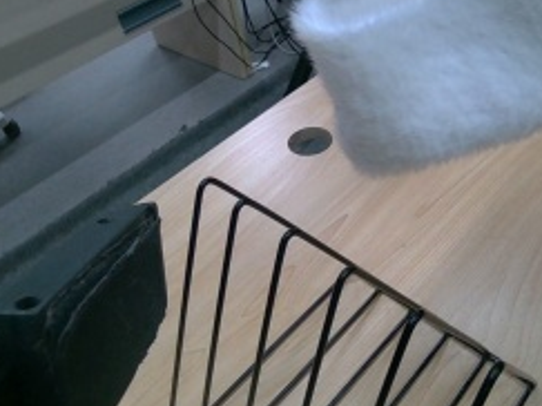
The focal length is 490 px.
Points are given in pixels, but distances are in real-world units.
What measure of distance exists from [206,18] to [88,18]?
450mm

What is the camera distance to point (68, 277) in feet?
0.222

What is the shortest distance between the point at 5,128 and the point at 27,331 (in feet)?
6.290

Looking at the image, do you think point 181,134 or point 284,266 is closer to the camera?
point 284,266

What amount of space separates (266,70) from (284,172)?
1.383m

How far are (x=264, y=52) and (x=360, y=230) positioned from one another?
1566mm

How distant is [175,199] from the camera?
1.657 feet

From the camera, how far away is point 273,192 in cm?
48.4

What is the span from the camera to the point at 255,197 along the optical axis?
0.484 m

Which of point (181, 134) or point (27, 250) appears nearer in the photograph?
point (27, 250)

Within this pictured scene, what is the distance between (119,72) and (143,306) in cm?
203.7

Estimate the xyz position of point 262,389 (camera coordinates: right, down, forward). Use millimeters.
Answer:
(-5, 131, 345)

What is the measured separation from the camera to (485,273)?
37.2 centimetres

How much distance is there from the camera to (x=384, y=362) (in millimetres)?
341

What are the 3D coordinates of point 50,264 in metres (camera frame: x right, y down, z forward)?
(-0.030, 0.008, 0.071)

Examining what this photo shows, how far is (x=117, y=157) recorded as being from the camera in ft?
5.179

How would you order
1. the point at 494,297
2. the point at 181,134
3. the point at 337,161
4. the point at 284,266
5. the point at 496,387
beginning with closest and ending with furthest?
the point at 496,387
the point at 494,297
the point at 284,266
the point at 337,161
the point at 181,134

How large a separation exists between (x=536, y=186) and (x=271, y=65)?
59.27 inches

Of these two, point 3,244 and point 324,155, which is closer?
point 324,155

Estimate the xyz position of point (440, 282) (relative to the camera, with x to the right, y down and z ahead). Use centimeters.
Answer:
(13.5, 6.3, 37.6)

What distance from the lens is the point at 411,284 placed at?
14.96 inches

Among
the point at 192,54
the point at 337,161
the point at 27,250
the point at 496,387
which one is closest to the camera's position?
the point at 496,387

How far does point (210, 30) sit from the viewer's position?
1.705 meters
